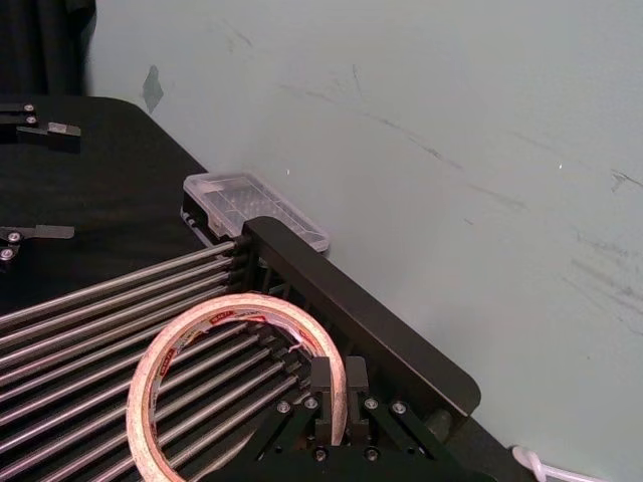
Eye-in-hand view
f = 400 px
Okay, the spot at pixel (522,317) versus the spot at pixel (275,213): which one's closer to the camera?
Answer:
spot at pixel (522,317)
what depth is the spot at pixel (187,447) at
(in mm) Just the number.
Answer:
243
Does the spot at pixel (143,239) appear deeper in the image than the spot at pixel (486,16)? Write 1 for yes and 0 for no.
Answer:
1
